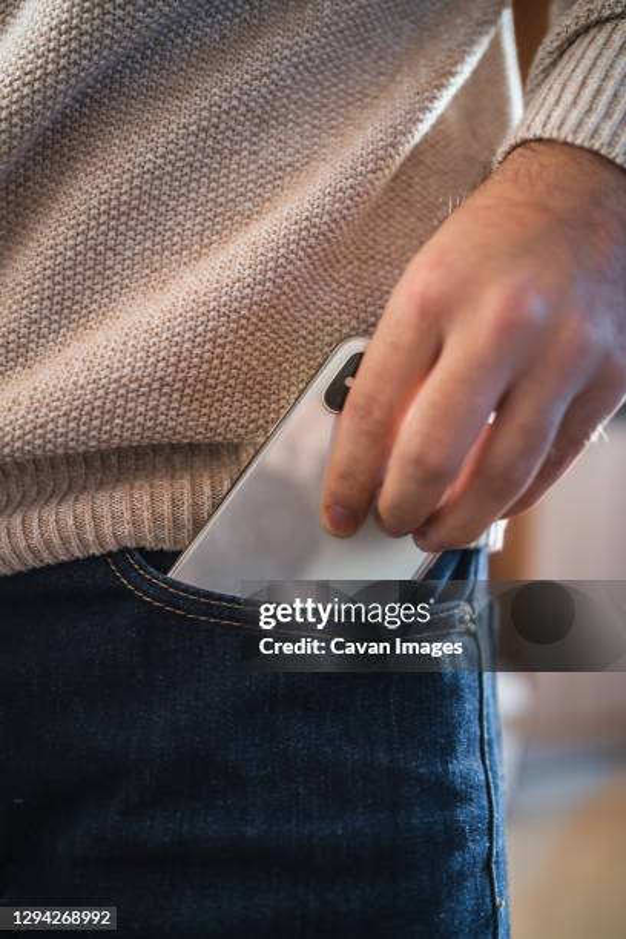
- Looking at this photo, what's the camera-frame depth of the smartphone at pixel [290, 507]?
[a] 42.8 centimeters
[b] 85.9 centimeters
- a
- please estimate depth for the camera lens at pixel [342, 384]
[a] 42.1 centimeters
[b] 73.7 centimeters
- a
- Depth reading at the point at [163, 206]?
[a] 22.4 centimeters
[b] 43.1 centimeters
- b
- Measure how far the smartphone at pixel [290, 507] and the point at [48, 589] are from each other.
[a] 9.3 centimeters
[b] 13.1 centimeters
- a
